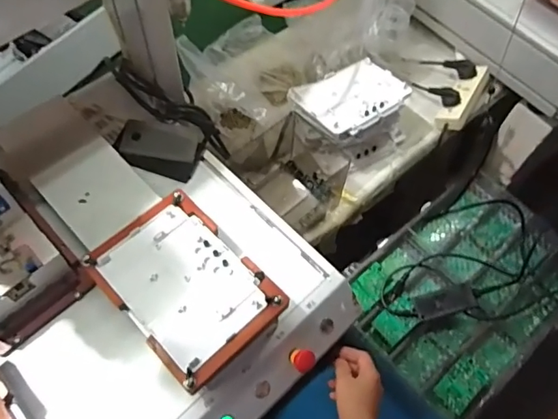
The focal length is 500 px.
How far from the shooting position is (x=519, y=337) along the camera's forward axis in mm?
994

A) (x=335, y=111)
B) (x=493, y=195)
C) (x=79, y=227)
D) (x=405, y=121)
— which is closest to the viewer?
(x=79, y=227)

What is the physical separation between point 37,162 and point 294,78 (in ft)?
1.710

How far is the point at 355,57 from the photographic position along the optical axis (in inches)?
39.90

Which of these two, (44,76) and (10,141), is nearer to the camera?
(10,141)

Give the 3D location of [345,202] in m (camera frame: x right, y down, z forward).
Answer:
(0.122, -0.013, 0.917)

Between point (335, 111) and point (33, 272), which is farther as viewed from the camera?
point (335, 111)

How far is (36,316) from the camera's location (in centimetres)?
64.1

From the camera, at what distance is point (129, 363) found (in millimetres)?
630

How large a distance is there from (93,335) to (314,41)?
0.786 meters

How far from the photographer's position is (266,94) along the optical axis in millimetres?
1028

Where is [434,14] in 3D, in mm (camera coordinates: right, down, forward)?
(334, -418, 1077)

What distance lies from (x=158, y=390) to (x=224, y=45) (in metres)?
0.687

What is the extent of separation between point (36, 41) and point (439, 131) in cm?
83.7

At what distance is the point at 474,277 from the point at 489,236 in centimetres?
12.3

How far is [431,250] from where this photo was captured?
1.081 m

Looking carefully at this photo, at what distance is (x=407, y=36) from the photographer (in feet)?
3.669

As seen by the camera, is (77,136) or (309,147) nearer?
(77,136)

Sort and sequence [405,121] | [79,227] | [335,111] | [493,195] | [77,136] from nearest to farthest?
1. [79,227]
2. [77,136]
3. [335,111]
4. [405,121]
5. [493,195]

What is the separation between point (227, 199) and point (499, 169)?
2.510 feet

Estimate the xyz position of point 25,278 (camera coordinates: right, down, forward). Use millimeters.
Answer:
(-303, 82, 599)

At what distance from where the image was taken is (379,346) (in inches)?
38.48

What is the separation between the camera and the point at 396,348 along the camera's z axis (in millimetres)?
971
